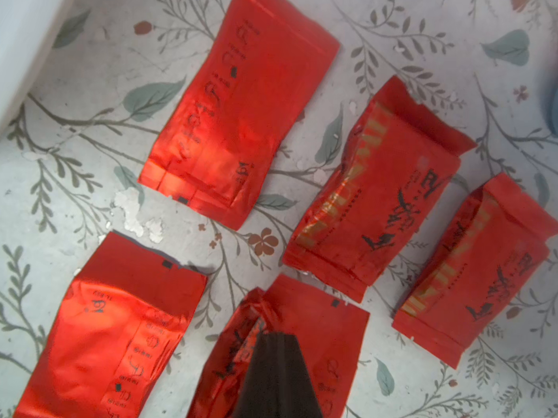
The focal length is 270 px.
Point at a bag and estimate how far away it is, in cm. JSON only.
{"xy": [491, 252], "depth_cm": 15.5}
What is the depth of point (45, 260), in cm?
13.1
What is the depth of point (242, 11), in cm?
12.3
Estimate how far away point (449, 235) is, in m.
0.16
